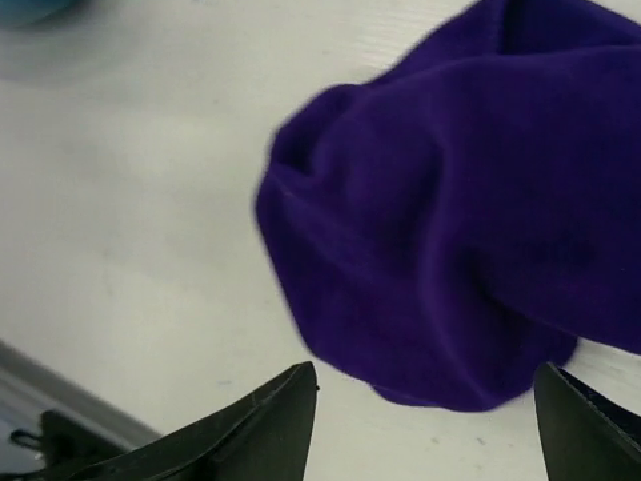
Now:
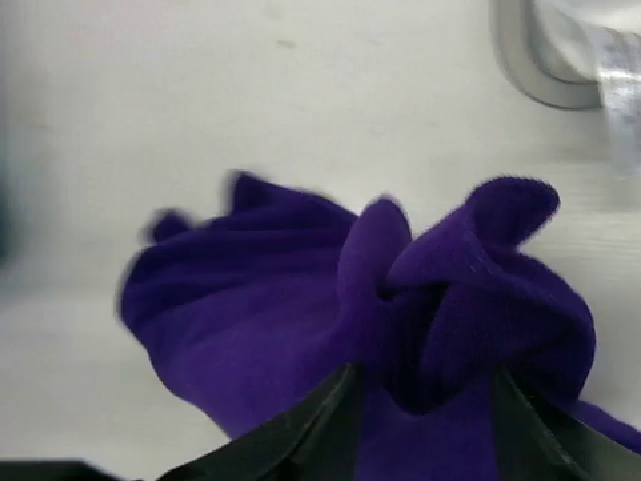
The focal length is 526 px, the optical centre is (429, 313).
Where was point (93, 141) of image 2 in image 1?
out of view
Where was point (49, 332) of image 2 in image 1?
[101, 114]
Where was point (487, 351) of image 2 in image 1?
moved
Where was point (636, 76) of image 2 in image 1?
out of view
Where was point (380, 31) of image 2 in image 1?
out of view
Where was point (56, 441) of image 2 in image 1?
[106, 251]
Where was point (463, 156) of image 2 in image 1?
out of view
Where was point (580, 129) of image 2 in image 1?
out of view
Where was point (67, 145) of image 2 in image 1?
out of view
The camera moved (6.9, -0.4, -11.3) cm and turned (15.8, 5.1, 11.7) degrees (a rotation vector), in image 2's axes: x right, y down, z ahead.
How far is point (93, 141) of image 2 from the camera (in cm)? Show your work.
Same point in image 1: out of view, so can't triangulate
Depth by eye ≈ 46.8 cm
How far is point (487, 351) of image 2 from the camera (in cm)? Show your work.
Same point in image 1: it moved, so can't triangulate
Depth by eye ≈ 14.2 cm
